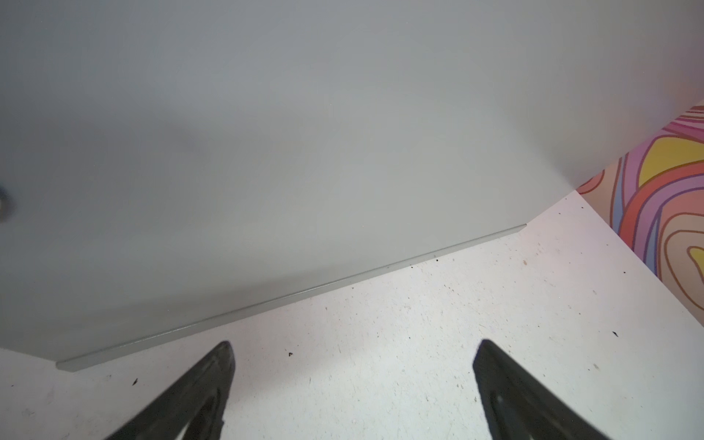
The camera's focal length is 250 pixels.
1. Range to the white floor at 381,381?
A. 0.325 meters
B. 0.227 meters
B.
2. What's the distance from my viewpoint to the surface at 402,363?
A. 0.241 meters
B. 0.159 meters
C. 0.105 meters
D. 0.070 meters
A.
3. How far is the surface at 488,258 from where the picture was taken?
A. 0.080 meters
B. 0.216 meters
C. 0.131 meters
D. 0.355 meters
D.
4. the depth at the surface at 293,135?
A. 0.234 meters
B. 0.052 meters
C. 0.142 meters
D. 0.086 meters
D.
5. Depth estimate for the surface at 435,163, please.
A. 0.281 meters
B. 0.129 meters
B.
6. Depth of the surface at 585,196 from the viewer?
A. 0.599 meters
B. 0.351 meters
A.
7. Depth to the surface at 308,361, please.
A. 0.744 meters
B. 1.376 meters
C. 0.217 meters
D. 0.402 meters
C.
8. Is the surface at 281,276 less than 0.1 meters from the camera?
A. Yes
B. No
B.
